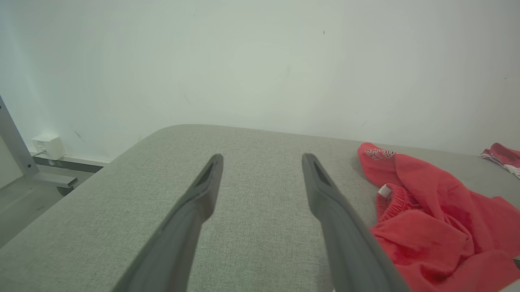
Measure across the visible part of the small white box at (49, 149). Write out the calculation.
True size ≈ 10.2 cm
Opposite edges: (45, 135), (53, 160)
Apparent size = √((53 − 45)² + (160 − 135)²) = 26 px
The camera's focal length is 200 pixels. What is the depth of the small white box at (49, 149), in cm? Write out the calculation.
Depth = focal length × true size / apparent size = 200 × 10.2 / 26 = 78.5 cm
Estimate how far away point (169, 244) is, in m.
0.06
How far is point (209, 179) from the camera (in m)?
0.09
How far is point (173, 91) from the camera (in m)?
0.63
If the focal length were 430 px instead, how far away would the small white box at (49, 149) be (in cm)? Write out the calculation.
Depth = focal length × true size / apparent size = 430 × 10.2 / 26 = 168.7 cm
